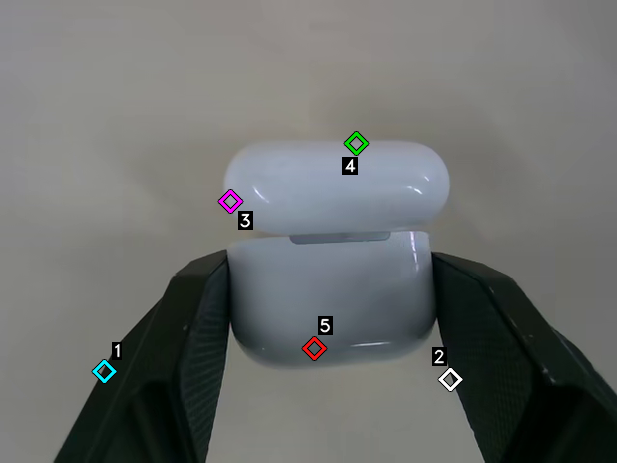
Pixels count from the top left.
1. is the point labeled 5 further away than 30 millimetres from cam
Yep.
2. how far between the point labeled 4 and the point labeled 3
About 30 millimetres.
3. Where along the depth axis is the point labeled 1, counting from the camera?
About 62 millimetres.
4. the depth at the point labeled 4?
About 83 millimetres.
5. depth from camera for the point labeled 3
About 78 millimetres.
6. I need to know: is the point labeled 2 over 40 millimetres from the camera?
Yep.
